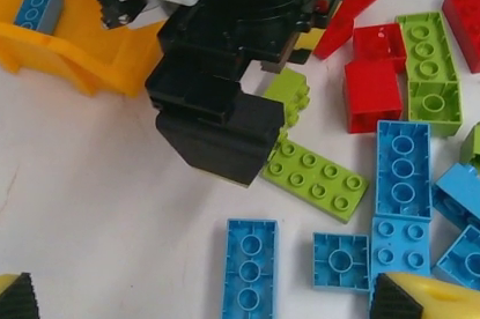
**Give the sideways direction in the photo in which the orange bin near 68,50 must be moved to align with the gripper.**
right

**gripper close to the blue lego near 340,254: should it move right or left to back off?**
left

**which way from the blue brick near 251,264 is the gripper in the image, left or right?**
left

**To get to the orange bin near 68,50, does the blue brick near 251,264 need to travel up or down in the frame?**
up

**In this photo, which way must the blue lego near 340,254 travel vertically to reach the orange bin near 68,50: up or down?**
up

